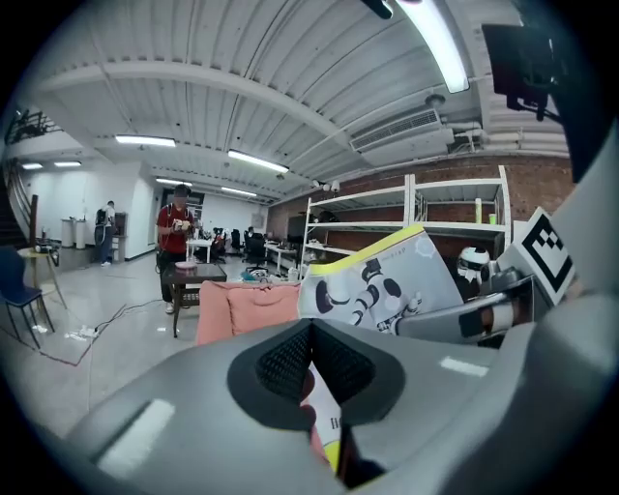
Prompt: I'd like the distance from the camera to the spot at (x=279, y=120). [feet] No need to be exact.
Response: 6 ft, roughly.

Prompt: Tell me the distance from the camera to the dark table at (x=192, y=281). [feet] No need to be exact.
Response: About 4 ft from the camera.

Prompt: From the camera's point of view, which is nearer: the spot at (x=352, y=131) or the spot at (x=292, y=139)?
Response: Going with the spot at (x=352, y=131).

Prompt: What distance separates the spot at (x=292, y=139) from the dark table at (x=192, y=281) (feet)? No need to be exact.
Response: Close to 9 ft.

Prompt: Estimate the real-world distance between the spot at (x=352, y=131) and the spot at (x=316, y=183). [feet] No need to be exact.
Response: Best guess: 4 ft.

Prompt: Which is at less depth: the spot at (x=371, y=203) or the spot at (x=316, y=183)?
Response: The spot at (x=371, y=203) is in front.

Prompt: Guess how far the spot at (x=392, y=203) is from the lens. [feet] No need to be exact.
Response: The spot at (x=392, y=203) sits about 7 ft away.

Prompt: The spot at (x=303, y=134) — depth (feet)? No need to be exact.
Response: It's 7 ft away.

